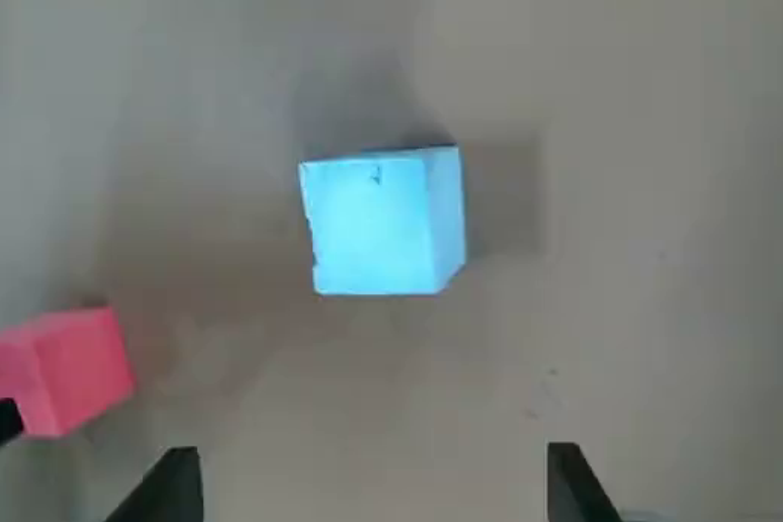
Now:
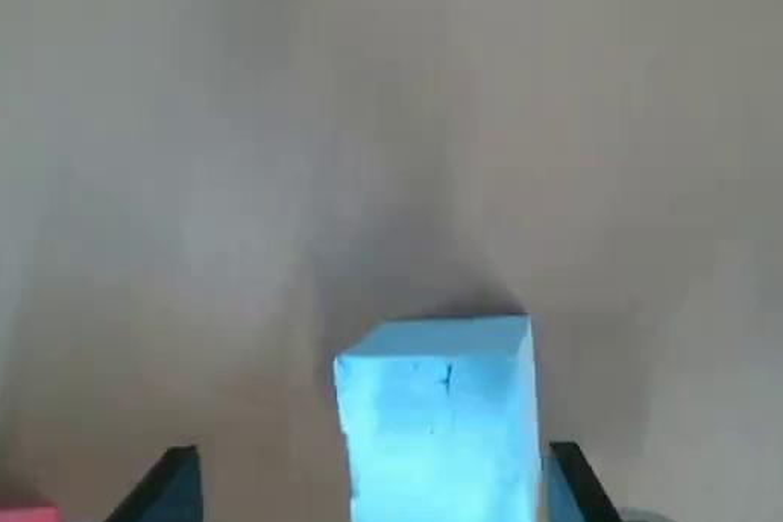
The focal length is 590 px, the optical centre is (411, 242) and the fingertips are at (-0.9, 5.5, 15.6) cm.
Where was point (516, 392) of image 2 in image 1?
[433, 189]
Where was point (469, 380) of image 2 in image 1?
[395, 178]
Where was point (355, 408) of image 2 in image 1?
[315, 200]
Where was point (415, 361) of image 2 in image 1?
[355, 164]
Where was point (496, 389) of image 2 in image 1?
[415, 184]
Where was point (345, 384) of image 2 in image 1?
[307, 182]
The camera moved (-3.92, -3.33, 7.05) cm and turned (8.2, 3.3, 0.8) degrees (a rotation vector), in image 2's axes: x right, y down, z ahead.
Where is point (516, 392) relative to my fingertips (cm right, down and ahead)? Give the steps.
Same point in image 1: (433, 189)
Lens distortion: small
With the camera's turn undone = (433, 189) rotated by (-8.2, -3.3, -0.8) degrees = (399, 274)
Parallax in y = 274 - 392 = -118 px
Pixels from centre = 274 - 242 = 32 px
Depth = (focal length × move down - pixels from centre × move ahead) / parallax = (590 × (-3.33) - 32 × 7.05) / (-118) = (-1964.7 - 225.6) / (-118) = -2190.3 / (-118) = 18.6 cm
Right of the camera = (x - centre x) × depth / focal length = (516 - 411) × 18.6 / 590 = 3.3 cm
Down from the camera = (y - centre y) × depth / focal length = (392 - 242) × 18.6 / 590 = 4.7 cm
Offset = (right, down, depth) - fingertips = (3.3, 4.7, 18.6) - (-0.9, 5.5, 15.6) = (4.2, -0.8, 3.0) cm
Is that point where the fingertips would close? no
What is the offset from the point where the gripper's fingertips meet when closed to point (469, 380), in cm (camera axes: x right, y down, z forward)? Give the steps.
Same point in image 1: (395, 178)
Lens distortion: small
With the camera's turn undone = (395, 178) rotated by (-8.2, -3.3, -0.8) degrees = (361, 263)
Parallax in y = 263 - 380 = -117 px
Pixels from centre = 263 - 242 = 21 px
Depth = (focal length × move down - pixels from centre × move ahead) / parallax = (590 × (-3.33) - 21 × 7.05) / (-117) = (-1964.7 - 148.05) / (-117) = -2112.75 / (-117) = 18.1 cm
Right of the camera = (x - centre x) × depth / focal length = (469 - 411) × 18.1 / 590 = 1.8 cm
Down from the camera = (y - centre y) × depth / focal length = (380 - 242) × 18.1 / 590 = 4.2 cm
Offset = (right, down, depth) - fingertips = (1.8, 4.2, 18.1) - (-0.9, 5.5, 15.6) = (2.7, -1.3, 2.5) cm
Is that point where the fingertips would close? no
